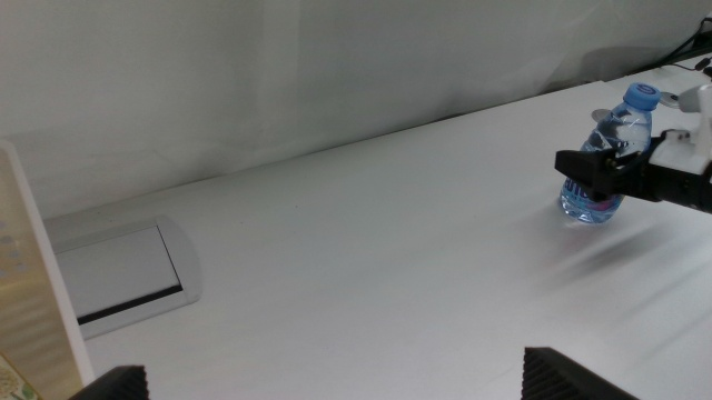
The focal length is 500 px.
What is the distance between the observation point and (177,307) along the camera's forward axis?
451 mm

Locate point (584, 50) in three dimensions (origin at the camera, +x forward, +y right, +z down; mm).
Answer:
(801, 354, -244)

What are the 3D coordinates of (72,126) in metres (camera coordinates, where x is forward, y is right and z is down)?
(0.448, -0.255, -0.069)

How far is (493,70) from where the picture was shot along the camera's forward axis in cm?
71.3

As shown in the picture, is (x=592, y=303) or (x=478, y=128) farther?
(x=478, y=128)

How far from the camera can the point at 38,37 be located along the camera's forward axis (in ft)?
1.27

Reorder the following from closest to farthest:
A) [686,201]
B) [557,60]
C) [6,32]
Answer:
1. [6,32]
2. [686,201]
3. [557,60]

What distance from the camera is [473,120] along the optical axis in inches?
25.66

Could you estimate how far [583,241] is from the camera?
1.702 ft

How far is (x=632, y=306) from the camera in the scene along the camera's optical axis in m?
0.48

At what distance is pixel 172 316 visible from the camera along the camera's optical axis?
1.463 ft

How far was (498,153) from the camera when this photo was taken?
61.1cm

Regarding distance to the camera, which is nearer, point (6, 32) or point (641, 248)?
point (6, 32)

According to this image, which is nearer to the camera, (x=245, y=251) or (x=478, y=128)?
(x=245, y=251)

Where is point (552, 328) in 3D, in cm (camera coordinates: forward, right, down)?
(45.6, 17.3, 11.2)

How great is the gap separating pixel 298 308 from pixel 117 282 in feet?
0.56

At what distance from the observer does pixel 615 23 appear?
2.631 feet

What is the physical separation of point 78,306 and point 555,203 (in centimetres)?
48.6

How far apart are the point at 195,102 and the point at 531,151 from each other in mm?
391

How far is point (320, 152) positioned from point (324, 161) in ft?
0.06

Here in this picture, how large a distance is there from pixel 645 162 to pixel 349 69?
0.32 metres

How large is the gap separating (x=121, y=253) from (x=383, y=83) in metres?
0.35

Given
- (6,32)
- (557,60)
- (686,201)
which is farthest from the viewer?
(557,60)
